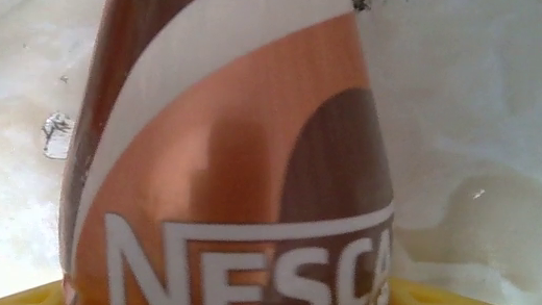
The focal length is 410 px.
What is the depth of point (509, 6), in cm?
8.3
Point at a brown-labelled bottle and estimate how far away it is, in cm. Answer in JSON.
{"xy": [227, 149], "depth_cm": 5.9}
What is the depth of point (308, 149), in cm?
6.1
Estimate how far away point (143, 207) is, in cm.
6.1
